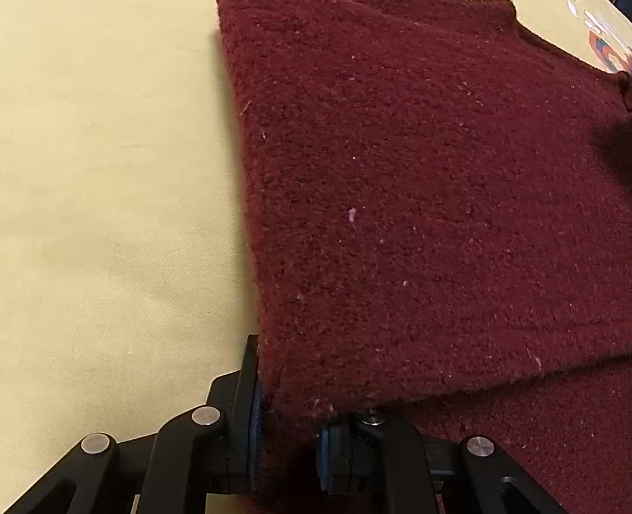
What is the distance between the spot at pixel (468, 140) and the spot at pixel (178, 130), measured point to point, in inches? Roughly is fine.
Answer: Somewhere around 5 in.
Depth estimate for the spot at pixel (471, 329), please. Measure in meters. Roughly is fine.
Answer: Roughly 0.10 m.
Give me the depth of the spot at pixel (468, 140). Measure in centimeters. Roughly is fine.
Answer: Depth: 12 cm.
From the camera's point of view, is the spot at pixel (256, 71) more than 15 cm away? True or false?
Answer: False.
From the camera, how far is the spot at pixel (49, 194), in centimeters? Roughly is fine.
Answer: I'd say 12 cm.
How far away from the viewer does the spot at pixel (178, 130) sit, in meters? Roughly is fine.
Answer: It's 0.14 m away.
